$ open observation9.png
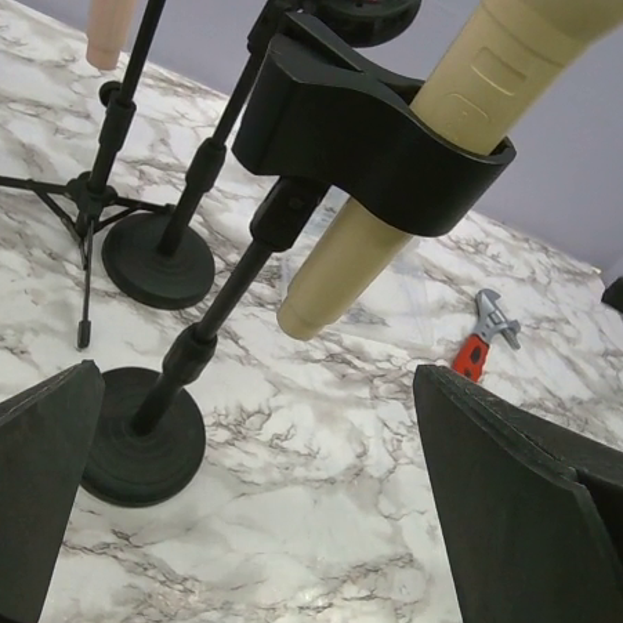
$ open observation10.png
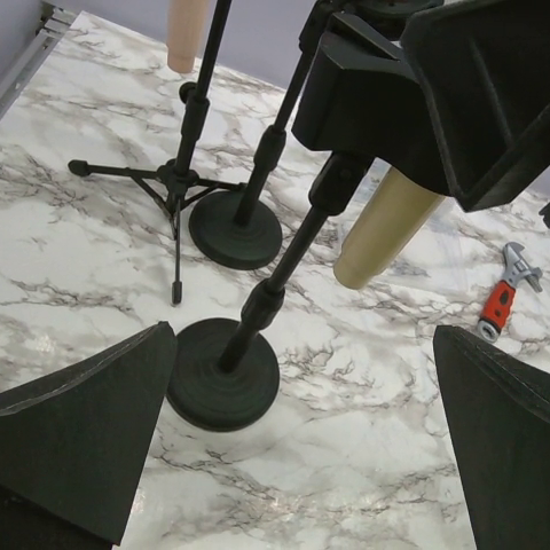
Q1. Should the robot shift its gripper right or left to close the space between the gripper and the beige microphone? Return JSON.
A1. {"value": "right"}

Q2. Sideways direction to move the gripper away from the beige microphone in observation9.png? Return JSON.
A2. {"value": "right"}

